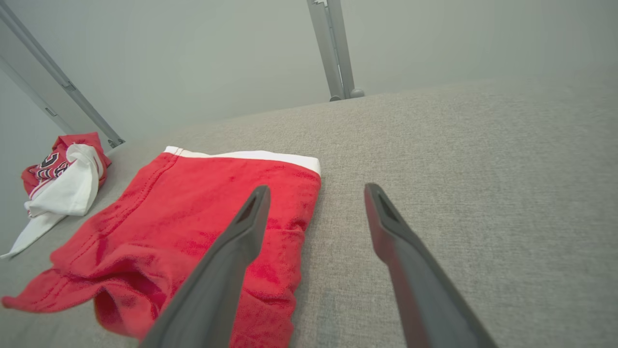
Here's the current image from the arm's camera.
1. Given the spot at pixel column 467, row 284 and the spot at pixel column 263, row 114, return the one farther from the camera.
the spot at pixel column 263, row 114
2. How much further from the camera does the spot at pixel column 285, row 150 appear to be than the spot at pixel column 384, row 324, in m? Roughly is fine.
approximately 0.16 metres
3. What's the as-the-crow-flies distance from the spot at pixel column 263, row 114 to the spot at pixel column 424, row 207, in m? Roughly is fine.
approximately 0.32 metres
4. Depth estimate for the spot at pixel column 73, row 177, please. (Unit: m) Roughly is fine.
approximately 0.33 metres
